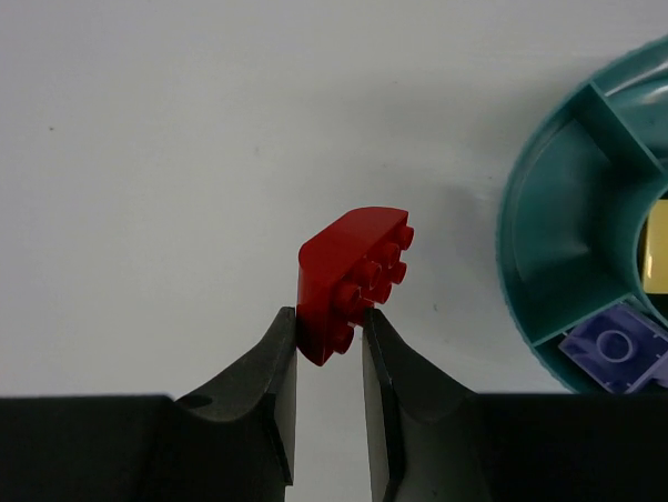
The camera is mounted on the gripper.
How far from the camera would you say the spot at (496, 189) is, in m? 0.261
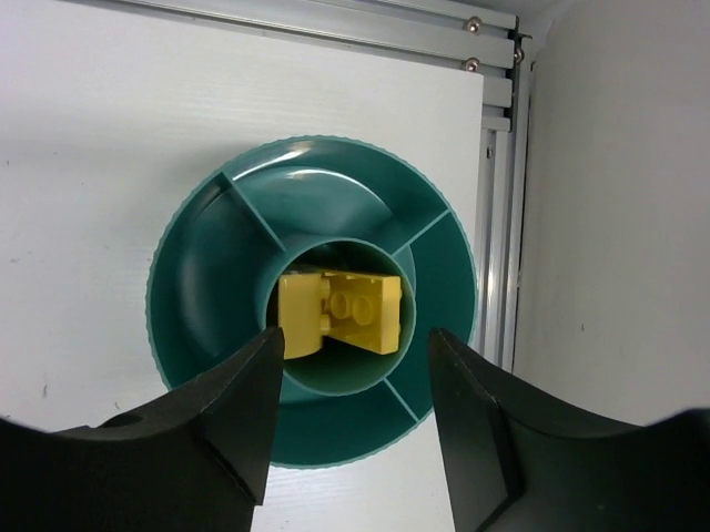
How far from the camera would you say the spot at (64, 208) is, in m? 0.239
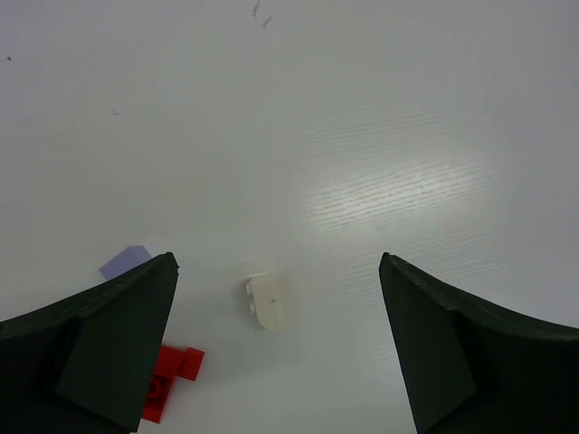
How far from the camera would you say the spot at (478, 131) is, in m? 0.348
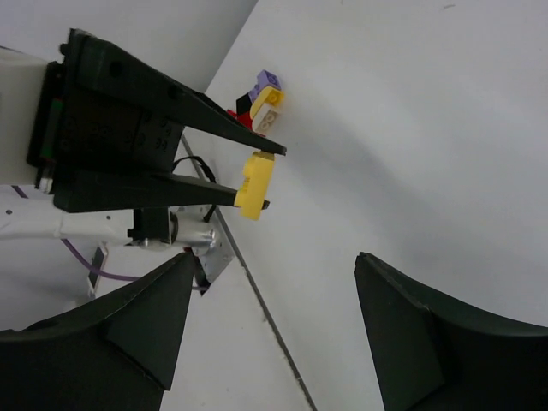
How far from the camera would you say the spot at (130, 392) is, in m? 0.084
